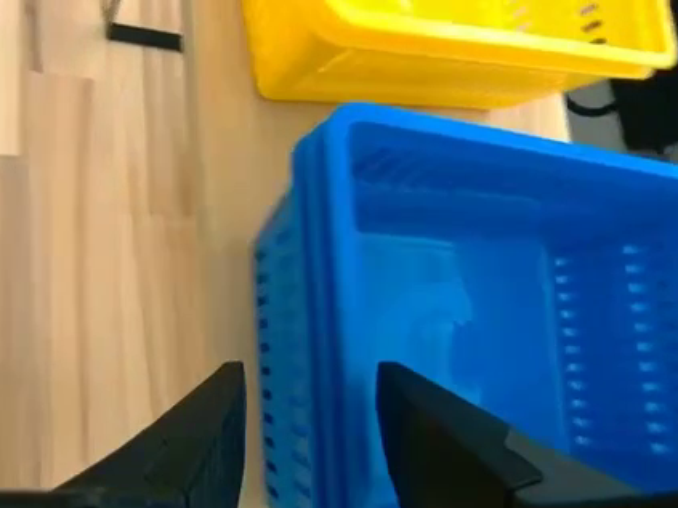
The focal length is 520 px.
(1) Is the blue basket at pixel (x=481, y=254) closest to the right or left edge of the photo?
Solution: right
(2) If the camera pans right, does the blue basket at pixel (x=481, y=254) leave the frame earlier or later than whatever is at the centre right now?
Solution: later
